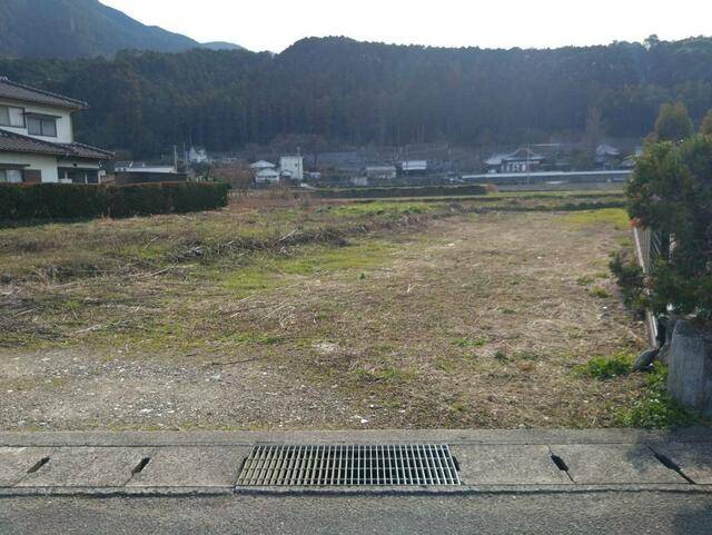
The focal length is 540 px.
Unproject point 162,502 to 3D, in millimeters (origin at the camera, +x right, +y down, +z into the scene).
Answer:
(-1001, 1218, 2818)

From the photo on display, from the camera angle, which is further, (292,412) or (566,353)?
(566,353)

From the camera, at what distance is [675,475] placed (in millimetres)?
3018

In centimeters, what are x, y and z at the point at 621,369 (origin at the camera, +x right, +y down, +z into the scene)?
(227, 88, 465)

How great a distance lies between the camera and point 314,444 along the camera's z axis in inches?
137

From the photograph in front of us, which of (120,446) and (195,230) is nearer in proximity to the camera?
(120,446)

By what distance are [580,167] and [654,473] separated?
68.4 m

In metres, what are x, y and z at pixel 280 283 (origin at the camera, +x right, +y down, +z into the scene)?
(-1.29, 0.27, 9.35)

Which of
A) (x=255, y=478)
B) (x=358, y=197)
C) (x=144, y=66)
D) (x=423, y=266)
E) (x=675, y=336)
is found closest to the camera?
(x=255, y=478)

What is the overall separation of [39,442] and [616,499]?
3454 millimetres

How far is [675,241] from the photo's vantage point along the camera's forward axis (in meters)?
3.94

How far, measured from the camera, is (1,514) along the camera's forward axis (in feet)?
8.88

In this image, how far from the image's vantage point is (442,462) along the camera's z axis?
3.23 metres

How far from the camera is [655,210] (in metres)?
3.82

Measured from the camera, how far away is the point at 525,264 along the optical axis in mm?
11383

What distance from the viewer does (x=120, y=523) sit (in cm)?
264

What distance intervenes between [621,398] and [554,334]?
6.72ft

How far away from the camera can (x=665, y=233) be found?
4.01 metres

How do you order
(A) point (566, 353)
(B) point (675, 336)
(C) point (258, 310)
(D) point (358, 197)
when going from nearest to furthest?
(B) point (675, 336) < (A) point (566, 353) < (C) point (258, 310) < (D) point (358, 197)

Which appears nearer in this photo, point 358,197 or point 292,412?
point 292,412

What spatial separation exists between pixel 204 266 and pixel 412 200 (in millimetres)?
24699

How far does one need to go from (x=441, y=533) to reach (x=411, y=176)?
204ft

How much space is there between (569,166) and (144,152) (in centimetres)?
5315
